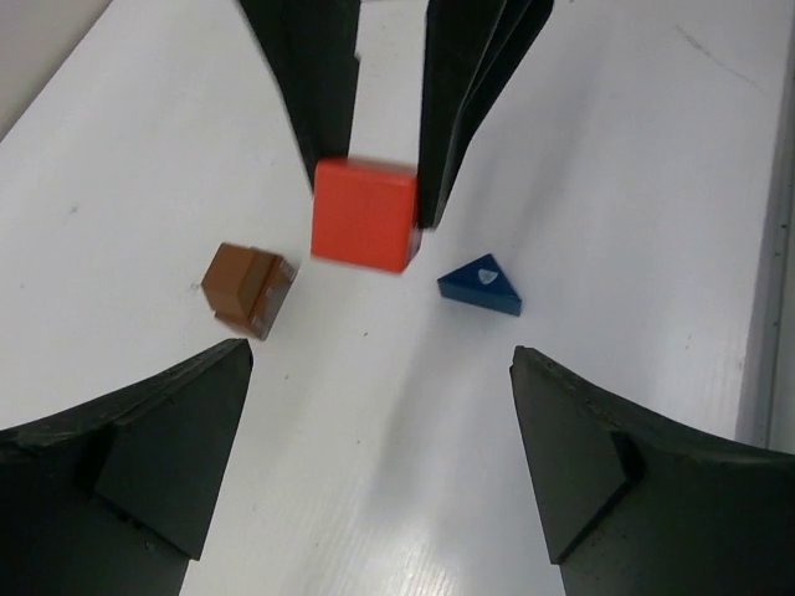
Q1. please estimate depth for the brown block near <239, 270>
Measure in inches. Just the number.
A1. 12.8

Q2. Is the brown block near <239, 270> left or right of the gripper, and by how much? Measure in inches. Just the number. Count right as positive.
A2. -4.0

